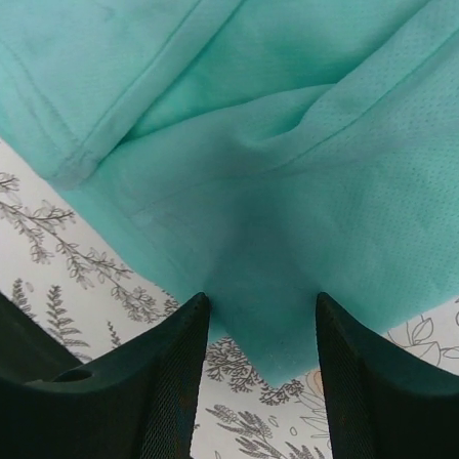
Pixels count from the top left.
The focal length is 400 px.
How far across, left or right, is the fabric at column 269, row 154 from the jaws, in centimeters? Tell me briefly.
0.3 cm to the right, roughly.
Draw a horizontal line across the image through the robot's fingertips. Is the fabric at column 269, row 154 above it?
Yes.
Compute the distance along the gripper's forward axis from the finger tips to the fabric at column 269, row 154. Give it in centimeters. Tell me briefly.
1.5 cm in the pointing direction.
